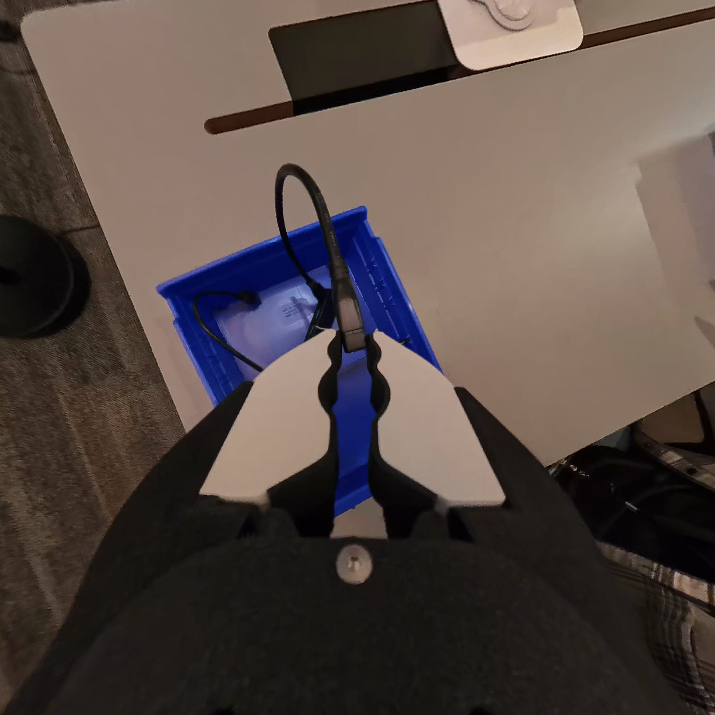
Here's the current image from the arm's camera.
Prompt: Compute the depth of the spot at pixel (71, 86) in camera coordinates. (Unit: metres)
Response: 0.348 metres.

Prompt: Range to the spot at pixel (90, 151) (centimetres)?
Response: 35.0 centimetres.

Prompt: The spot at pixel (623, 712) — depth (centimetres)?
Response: 3.7 centimetres.

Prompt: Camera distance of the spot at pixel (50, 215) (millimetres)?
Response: 995 millimetres.

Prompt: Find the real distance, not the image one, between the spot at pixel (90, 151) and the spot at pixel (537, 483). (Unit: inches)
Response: 20.7 inches.

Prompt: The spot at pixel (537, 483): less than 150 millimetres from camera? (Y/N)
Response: Y.

